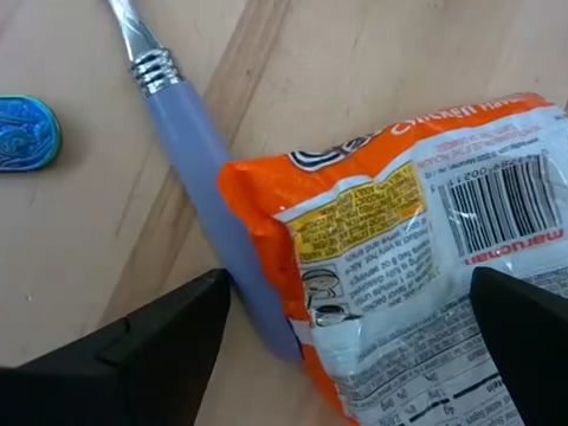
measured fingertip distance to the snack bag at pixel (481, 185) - 5 cm
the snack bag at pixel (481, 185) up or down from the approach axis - up
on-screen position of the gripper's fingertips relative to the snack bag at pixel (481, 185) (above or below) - below
